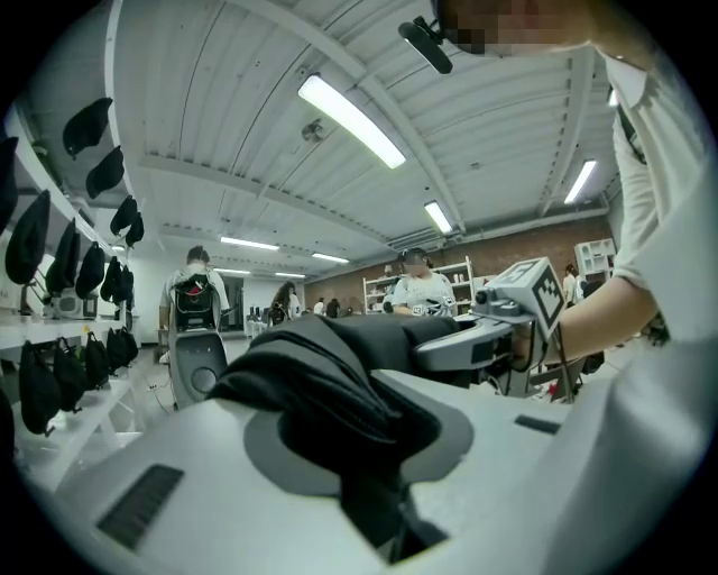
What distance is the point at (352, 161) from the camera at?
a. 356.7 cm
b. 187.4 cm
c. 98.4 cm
b
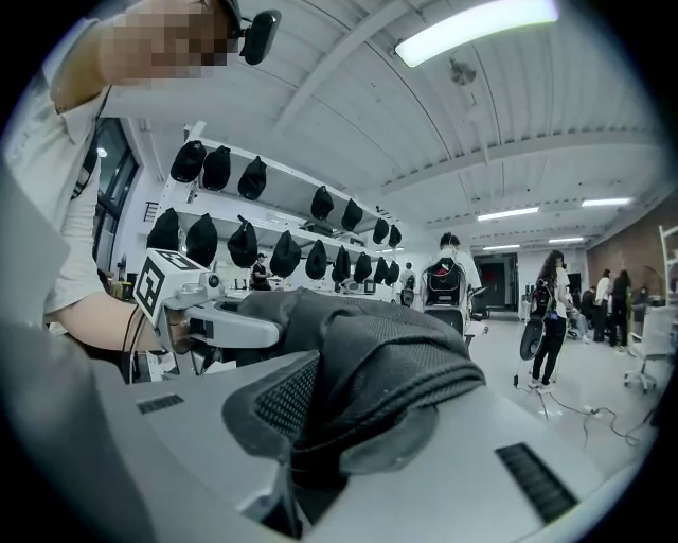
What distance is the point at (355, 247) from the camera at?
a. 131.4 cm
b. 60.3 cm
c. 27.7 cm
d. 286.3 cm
a
